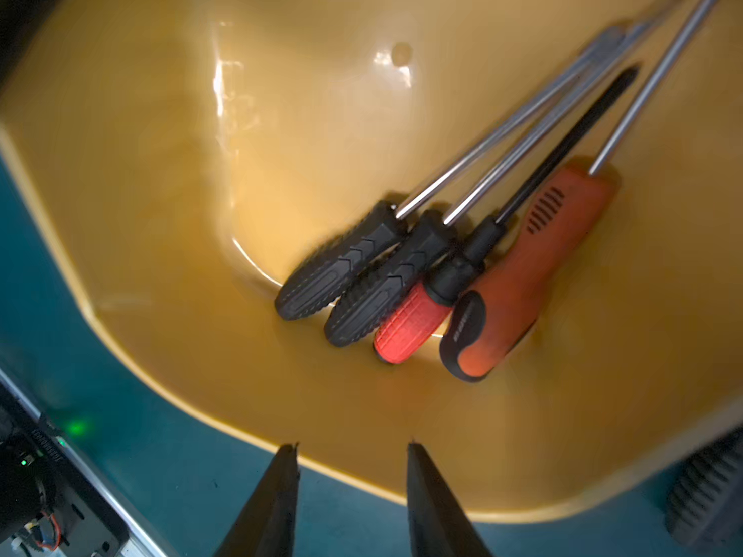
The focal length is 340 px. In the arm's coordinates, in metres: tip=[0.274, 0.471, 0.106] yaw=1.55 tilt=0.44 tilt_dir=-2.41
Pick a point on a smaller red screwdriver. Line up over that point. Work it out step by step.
Smaller red screwdriver: pixel (410, 323)
Spot straight below the gripper: (377, 403)
Error right in the picture ≈ 0.011 m
Error up in the picture ≈ 0.030 m
Picture right, in the arm's axes = (cos(yaw), sin(yaw)) = (cos(1.55), sin(1.55)) = (0.021, 1.000)
Picture up, in the arm's axes = (-sin(yaw), cos(yaw)) = (-1.000, 0.021)
Move = error right × picture right + error up × picture up = 0.011 × (0.021, 1.000) + 0.030 × (-1.000, 0.021) = (-0.030, 0.012) m
Target = tip + move = (0.274, 0.471) + (-0.030, 0.012) = (0.244, 0.483) m
Length of the move = √((-0.030)² + 0.012²) = 0.032 m
Lined up before the move (within 0.02 m)? 0.032 ≥ 0.02, so no
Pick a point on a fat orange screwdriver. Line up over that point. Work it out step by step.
Fat orange screwdriver: pixel (525, 285)
Spot straight below the gripper: (377, 403)
Error right in the picture ≈ 0.051 m
Error up in the picture ≈ 0.047 m
Picture right, in the arm's axes = (cos(yaw), sin(yaw)) = (cos(1.55), sin(1.55)) = (0.021, 1.000)
Picture up, in the arm's axes = (-sin(yaw), cos(yaw)) = (-1.000, 0.021)
Move = error right × picture right + error up × picture up = 0.051 × (0.021, 1.000) + 0.047 × (-1.000, 0.021) = (-0.046, 0.052) m
Target = tip + move = (0.274, 0.471) + (-0.046, 0.052) = (0.228, 0.523) m
Length of the move = √((-0.046)² + 0.052²) = 0.069 m
Lined up before the move (within 0.02 m)? 0.069 ≥ 0.02, so no
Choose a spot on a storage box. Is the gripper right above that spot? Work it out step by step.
Storage box: pixel (174, 175)
Spot straight below the gripper: (377, 403)
Error right in the picture ≈ -0.076 m
Error up in the picture ≈ 0.083 m
Picture right, in the arm's axes = (cos(yaw), sin(yaw)) = (cos(1.55), sin(1.55)) = (0.021, 1.000)
Picture up, in the arm's axes = (-sin(yaw), cos(yaw)) = (-1.000, 0.021)
Move = error right × picture right + error up × picture up = -0.076 × (0.021, 1.000) + 0.083 × (-1.000, 0.021) = (-0.085, -0.074) m
Target = tip + move = (0.274, 0.471) + (-0.085, -0.074) = (0.189, 0.397) m
Length of the move = √((-0.085)² + (-0.074)²) = 0.113 m
Lined up (within 0.02 m)? 0.113 ≥ 0.02, so no
